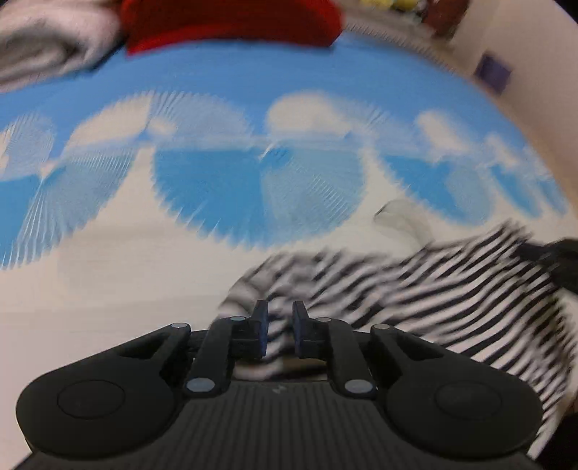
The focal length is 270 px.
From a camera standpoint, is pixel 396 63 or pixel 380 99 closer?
pixel 380 99

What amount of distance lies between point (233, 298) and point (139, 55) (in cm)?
61.9

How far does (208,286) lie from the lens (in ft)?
0.710

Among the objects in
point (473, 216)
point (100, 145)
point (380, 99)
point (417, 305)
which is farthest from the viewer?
point (380, 99)

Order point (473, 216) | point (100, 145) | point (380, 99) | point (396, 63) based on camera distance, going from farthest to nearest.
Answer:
point (396, 63), point (380, 99), point (473, 216), point (100, 145)

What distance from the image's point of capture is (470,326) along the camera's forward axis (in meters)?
0.224

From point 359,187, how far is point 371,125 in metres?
0.168

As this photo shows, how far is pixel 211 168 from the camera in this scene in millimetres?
290

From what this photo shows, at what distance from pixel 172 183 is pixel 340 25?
2.129ft

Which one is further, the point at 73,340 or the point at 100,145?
the point at 100,145

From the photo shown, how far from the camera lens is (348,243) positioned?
26.6cm

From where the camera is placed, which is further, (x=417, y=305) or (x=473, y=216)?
(x=473, y=216)

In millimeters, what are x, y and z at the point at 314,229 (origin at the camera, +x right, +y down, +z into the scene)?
(31, -14, 268)

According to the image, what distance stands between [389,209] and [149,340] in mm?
292

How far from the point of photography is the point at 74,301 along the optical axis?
0.183m

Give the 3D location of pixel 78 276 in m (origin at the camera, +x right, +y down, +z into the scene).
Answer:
(-0.189, 0.031, 0.196)

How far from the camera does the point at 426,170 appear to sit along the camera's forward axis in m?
0.367

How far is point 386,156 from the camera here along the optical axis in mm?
365

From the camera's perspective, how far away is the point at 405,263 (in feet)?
0.872

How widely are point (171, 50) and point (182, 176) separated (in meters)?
0.454

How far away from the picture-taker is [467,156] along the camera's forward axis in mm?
431

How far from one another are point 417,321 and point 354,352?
18.8cm

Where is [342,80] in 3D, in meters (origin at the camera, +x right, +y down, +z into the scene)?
(0.129, -0.352, 0.496)
